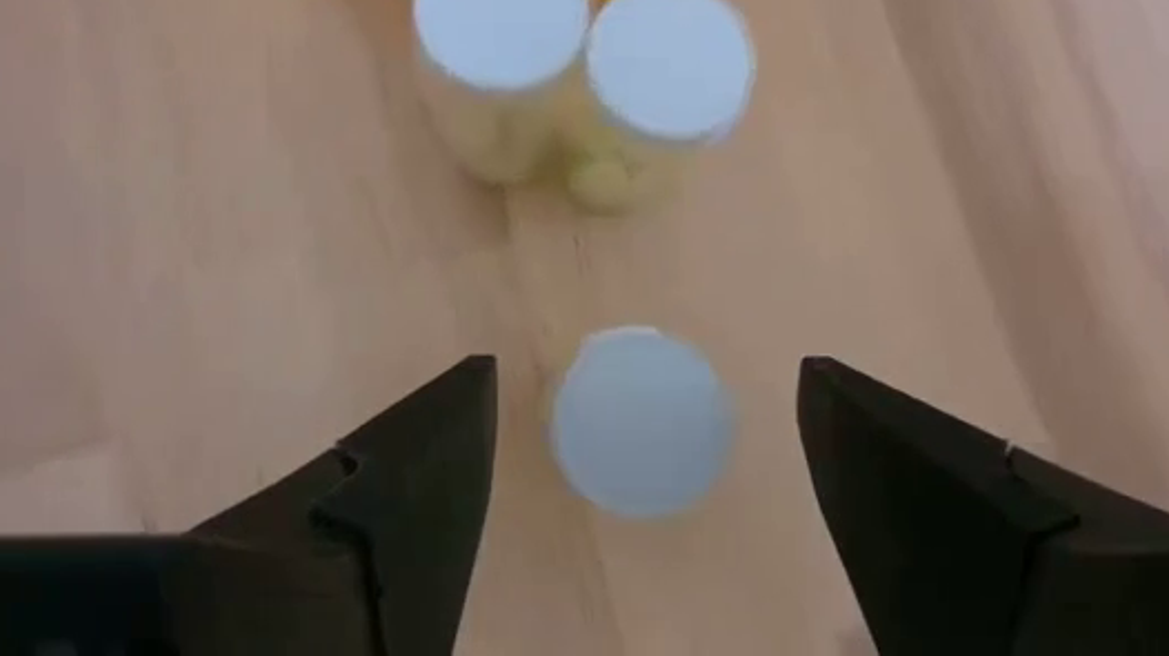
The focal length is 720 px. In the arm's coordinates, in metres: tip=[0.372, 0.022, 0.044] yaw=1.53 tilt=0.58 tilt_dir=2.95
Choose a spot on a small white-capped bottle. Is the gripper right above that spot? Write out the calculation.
Small white-capped bottle: at (645, 419)
Going straight down, the gripper lands at: (658, 382)
Error right in the image ≈ -0.004 m
Error up in the image ≈ -0.006 m
Image right, in the arm's axes = (cos(yaw), sin(yaw)) = (cos(1.53), sin(1.53)) = (0.041, 0.999)
Image up, in the arm's axes = (-sin(yaw), cos(yaw)) = (-0.999, 0.041)
Move = error right · image right + error up · image up = -0.004 · (0.041, 0.999) + (-0.006) · (-0.999, 0.041) = (0.006, -0.004) m
Target = tip + move = (0.372, 0.022) + (0.006, -0.004) = (0.378, 0.018) m
Distance to move = √(0.006² + (-0.004)²) = 0.007 m
Lined up (within 0.02 m)? 0.007 < 0.02, so yes
